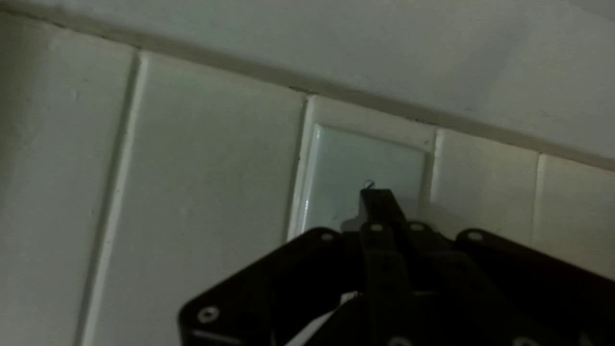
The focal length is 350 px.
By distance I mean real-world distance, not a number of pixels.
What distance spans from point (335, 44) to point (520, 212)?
6.47 inches

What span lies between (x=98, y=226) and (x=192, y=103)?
6.8cm

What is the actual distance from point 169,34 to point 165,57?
1.7cm

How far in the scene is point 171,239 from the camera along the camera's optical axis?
0.161 m

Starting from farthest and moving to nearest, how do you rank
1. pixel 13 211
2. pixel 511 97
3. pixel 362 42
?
1. pixel 511 97
2. pixel 362 42
3. pixel 13 211

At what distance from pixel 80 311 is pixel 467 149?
21.9 centimetres

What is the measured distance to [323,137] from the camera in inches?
7.27

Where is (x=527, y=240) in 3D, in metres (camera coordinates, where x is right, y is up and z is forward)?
(0.143, -0.044, 0.232)

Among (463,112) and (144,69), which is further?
(463,112)

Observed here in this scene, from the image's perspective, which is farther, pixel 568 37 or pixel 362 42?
pixel 568 37

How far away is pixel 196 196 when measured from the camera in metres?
0.165

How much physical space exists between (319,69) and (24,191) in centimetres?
13.6

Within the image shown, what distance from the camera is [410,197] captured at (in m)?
0.199

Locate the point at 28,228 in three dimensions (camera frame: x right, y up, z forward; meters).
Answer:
(-0.114, -0.022, 0.144)

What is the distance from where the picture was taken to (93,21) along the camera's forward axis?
0.470 feet

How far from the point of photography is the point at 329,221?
0.183 metres

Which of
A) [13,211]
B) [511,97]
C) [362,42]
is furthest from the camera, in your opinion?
[511,97]

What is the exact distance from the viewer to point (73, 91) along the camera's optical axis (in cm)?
15.0

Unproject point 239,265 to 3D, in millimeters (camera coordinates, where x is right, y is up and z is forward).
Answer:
(-34, -44, 171)

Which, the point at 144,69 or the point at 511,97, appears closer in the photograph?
the point at 144,69

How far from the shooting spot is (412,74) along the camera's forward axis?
0.609 feet

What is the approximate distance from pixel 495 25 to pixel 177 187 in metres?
0.197

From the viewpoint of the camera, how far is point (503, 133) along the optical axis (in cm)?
21.3
